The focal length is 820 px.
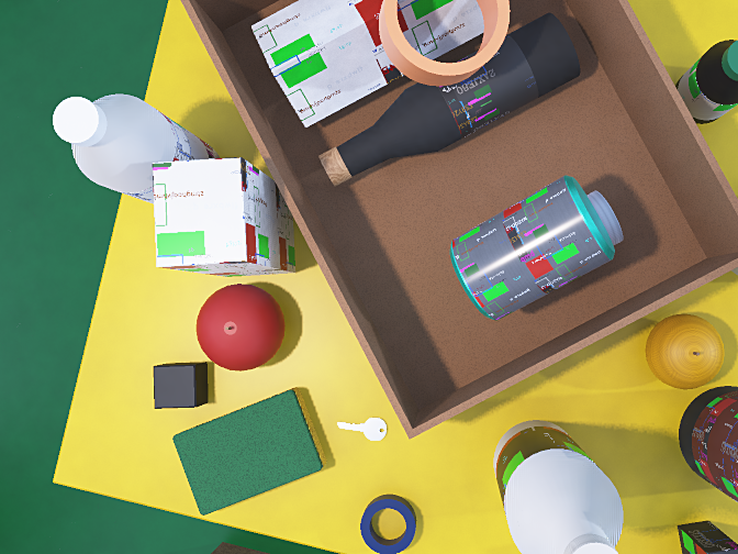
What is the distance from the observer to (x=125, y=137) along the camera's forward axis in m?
0.57

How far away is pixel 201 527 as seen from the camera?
159.8cm

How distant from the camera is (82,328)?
64.45 inches

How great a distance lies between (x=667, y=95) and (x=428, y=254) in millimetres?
243

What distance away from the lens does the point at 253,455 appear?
2.349 feet

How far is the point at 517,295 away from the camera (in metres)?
0.62

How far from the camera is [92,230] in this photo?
5.390 feet

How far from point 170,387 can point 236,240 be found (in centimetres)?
20.6

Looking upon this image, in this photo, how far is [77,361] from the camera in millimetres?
1636

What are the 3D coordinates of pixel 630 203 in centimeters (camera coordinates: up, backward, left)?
(6.5, -71.7, -23.3)

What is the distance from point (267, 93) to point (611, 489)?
0.46 meters

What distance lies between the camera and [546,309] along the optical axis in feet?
2.37

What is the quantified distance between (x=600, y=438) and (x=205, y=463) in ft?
1.14

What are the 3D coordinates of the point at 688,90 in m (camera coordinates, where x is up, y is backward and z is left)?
(0.157, -0.676, -0.269)

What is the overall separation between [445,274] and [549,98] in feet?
0.60

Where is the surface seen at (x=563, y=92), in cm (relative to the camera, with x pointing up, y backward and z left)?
(16.5, -72.7, -17.5)

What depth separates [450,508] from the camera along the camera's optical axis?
72.6cm

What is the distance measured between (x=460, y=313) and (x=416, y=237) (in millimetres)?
79
